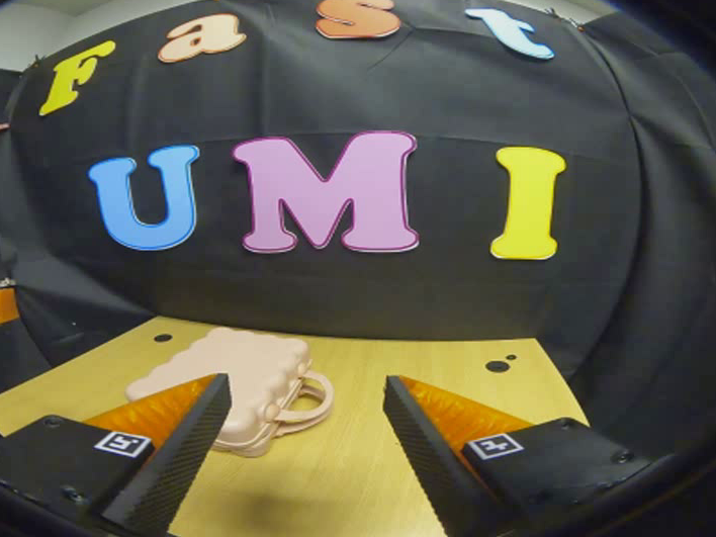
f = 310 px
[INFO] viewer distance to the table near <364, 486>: 32.6cm
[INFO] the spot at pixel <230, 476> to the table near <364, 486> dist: 19.9cm
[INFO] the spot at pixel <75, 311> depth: 58.4cm
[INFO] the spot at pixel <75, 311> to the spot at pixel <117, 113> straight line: 66.1cm
